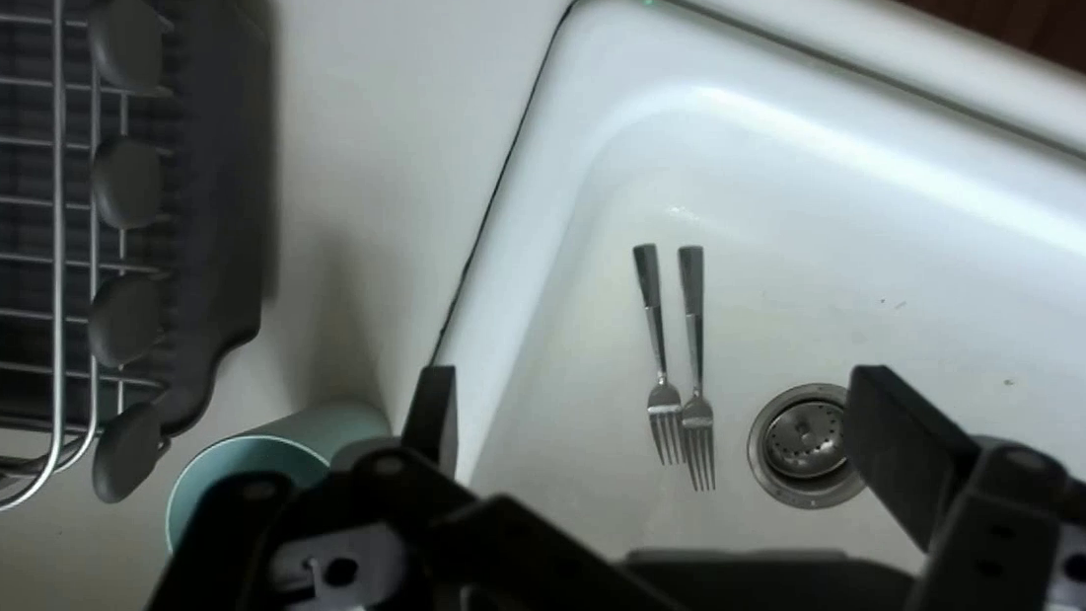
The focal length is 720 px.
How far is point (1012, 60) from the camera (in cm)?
39.2
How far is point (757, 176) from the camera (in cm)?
55.9
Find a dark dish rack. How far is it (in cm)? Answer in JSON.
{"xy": [5, 111], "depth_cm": 39.0}
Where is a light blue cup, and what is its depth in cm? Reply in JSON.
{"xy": [290, 446], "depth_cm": 32.6}
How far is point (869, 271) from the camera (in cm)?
59.3
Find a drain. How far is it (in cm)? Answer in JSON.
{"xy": [803, 471], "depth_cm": 64.0}
